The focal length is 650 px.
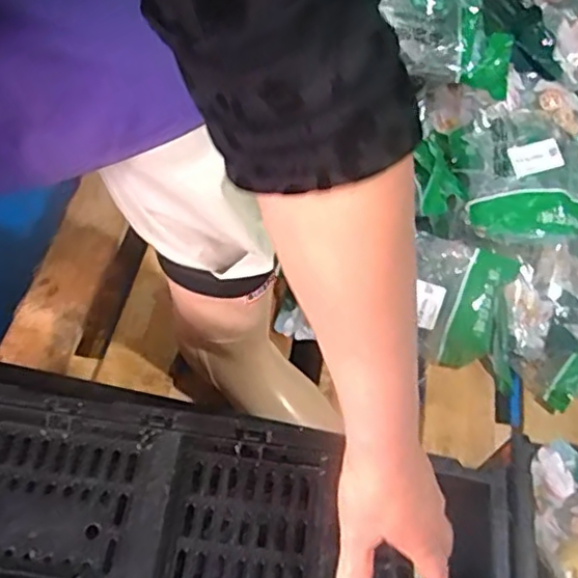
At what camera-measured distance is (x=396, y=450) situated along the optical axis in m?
0.411

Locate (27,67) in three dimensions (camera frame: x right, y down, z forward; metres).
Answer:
(-0.204, -0.173, 0.490)

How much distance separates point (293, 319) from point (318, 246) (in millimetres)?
585

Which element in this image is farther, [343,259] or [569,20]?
[569,20]

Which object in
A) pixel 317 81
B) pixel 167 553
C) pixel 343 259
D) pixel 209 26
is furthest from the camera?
pixel 167 553

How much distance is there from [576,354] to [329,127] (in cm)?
76.2

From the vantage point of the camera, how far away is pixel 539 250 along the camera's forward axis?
91.5 cm

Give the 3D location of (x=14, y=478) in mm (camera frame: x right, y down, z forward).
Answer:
(-223, 152, 539)

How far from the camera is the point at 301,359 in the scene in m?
0.905

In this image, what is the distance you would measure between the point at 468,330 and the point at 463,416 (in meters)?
0.119

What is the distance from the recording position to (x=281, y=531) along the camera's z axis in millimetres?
540

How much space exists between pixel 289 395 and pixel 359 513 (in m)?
0.354

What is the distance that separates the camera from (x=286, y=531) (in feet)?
1.774

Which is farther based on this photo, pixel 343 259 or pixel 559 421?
pixel 559 421

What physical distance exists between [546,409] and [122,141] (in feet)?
2.200

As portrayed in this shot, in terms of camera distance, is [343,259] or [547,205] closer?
[343,259]

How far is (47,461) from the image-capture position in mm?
547

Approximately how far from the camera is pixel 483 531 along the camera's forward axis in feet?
1.985

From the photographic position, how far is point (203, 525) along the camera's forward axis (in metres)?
0.535

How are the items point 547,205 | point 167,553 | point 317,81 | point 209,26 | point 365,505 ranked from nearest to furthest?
point 209,26
point 317,81
point 365,505
point 167,553
point 547,205

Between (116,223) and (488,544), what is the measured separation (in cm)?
69.7

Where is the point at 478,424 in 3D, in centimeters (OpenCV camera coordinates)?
(25.1, 17.7, 89.4)

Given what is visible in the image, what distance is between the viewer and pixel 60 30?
45.0 centimetres
